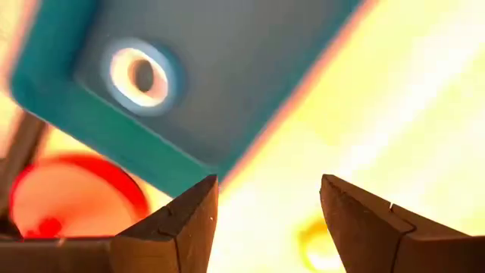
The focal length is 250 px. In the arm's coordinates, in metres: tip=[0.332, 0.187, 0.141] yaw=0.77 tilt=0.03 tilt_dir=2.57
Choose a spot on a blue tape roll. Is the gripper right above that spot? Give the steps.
Blue tape roll: pixel (140, 76)
Where the gripper would land: (256, 112)
Gap right in the picture ≈ -0.105 m
Gap up in the picture ≈ 0.037 m
Picture right, in the arm's axes = (cos(yaw), sin(yaw)) = (cos(0.77), sin(0.77)) = (0.718, 0.696)
Picture up, in the arm's axes = (-sin(yaw), cos(yaw)) = (-0.696, 0.718)
Move = gap right · picture right + gap up · picture up = -0.105 · (0.718, 0.696) + 0.037 · (-0.696, 0.718) = (-0.101, -0.047) m
Target = tip + move = (0.332, 0.187) + (-0.101, -0.047) = (0.231, 0.140) m
Distance to move = √((-0.101)² + (-0.047)²) = 0.111 m
Lined up (within 0.02 m)? 0.111 ≥ 0.02, so no
